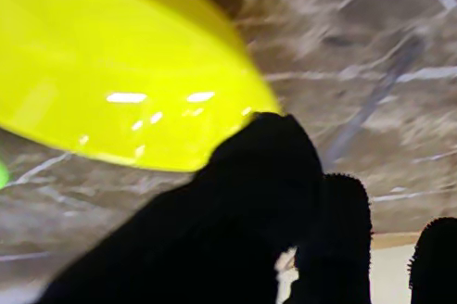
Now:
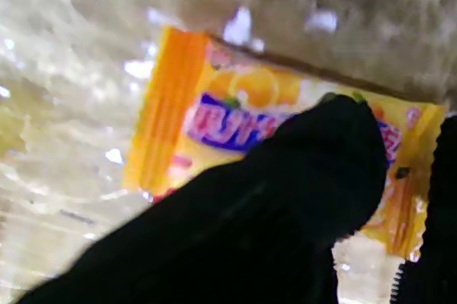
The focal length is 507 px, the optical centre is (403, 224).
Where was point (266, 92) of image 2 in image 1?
out of view
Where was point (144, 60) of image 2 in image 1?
out of view
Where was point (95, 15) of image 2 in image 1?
out of view
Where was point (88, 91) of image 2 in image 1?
out of view
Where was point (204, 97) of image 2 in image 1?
out of view
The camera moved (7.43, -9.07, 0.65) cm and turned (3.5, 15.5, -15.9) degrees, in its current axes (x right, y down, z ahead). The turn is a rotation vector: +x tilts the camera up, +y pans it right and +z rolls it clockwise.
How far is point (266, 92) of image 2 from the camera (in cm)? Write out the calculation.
In image 1: out of view, so can't triangulate
Depth by eye ≈ 11.4 cm
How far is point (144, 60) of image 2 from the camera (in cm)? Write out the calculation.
In image 1: out of view, so can't triangulate
Depth by eye ≈ 12.2 cm
